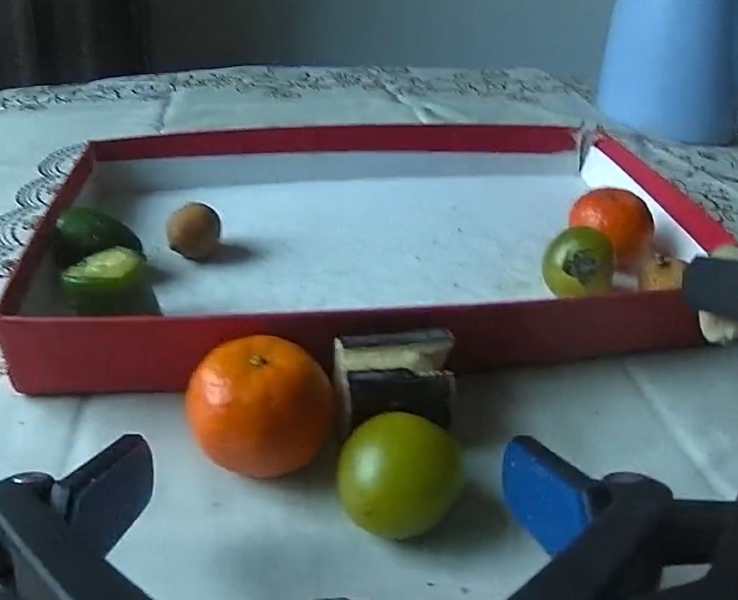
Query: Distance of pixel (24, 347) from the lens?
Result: 192 millimetres
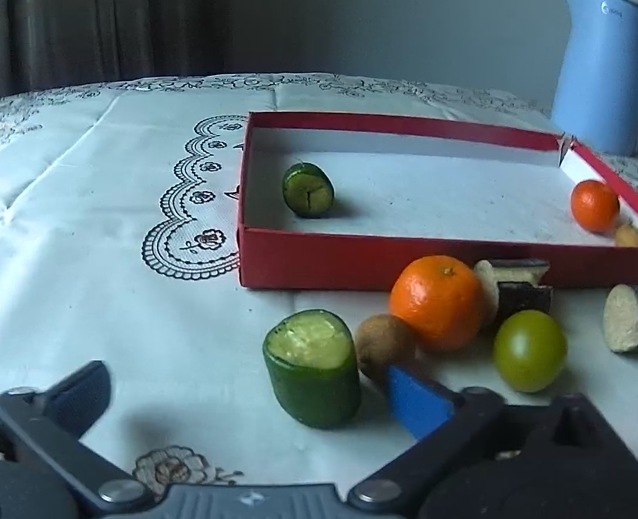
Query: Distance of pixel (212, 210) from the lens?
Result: 275 millimetres
